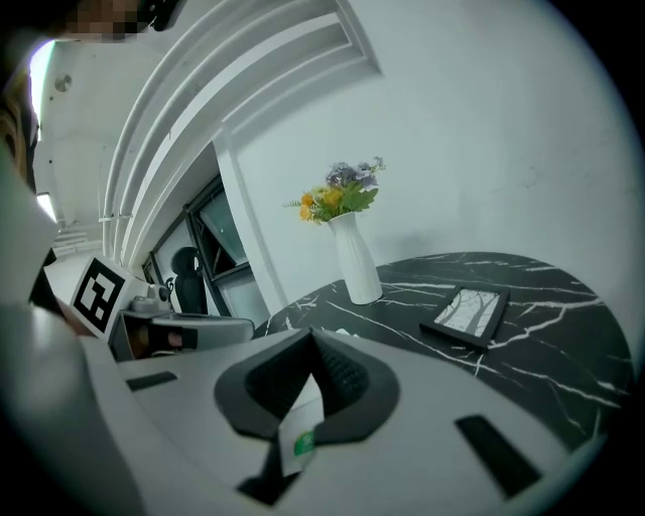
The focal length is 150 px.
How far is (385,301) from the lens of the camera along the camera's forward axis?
1.150 ft

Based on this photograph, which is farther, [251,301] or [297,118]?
[251,301]

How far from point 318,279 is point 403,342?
568 millimetres

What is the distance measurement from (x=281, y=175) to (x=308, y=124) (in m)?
0.299

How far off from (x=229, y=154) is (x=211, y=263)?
1.142 metres

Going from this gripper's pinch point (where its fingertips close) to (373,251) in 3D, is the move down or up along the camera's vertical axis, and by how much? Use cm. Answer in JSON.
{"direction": "up", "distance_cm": 7.6}

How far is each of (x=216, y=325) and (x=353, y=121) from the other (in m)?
0.858

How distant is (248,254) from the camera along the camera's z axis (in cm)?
81.1

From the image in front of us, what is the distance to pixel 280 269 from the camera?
81.8 cm

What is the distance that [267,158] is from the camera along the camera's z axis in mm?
712

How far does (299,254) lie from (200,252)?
1262 millimetres

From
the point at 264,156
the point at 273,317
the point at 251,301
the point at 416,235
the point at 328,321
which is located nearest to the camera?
the point at 328,321

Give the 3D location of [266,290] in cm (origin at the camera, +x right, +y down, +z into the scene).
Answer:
(-28.1, 19.3, 82.2)

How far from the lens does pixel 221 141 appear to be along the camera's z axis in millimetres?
723

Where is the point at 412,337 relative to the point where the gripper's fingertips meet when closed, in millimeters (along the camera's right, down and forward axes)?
(166, 80, 102)

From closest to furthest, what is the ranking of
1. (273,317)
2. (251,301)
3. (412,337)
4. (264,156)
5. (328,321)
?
(412,337)
(328,321)
(273,317)
(264,156)
(251,301)

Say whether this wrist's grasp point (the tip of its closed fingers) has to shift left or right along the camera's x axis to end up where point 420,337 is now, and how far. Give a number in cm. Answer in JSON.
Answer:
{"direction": "right", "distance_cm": 17.6}

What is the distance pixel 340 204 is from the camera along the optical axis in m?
0.378

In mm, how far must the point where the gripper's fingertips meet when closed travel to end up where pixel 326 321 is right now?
286

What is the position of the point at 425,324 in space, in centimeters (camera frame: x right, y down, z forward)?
(18.1, 11.1, 20.7)

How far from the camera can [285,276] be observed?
32.15 inches

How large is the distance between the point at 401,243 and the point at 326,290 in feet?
1.256

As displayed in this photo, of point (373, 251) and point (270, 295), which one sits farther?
point (270, 295)

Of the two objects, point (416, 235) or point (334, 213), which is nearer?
point (334, 213)

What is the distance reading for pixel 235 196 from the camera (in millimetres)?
763

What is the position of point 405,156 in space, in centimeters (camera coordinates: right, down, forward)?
(38.1, -42.7, 52.4)

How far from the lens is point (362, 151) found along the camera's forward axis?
57.7 cm
